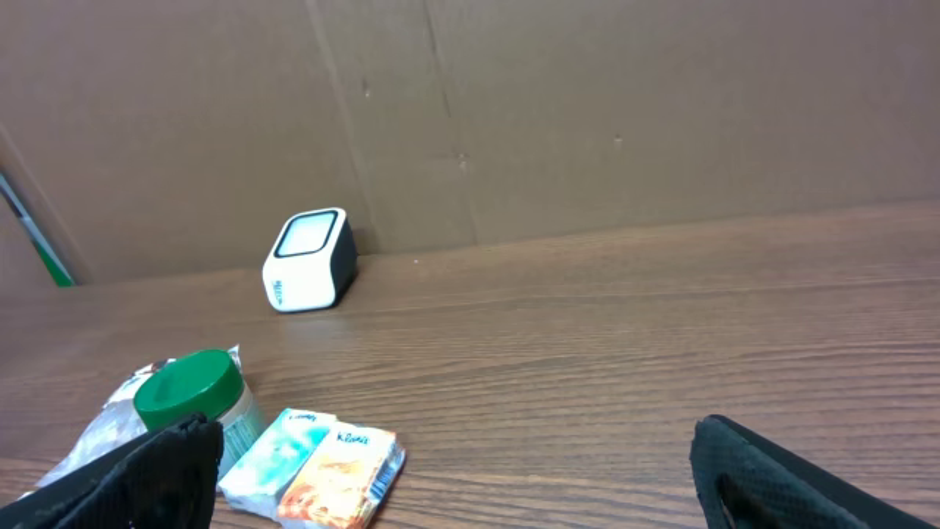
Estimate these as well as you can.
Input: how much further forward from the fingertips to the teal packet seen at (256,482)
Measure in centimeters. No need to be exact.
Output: 15 centimeters
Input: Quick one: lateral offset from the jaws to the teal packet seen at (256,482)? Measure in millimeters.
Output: 138 millimeters to the left
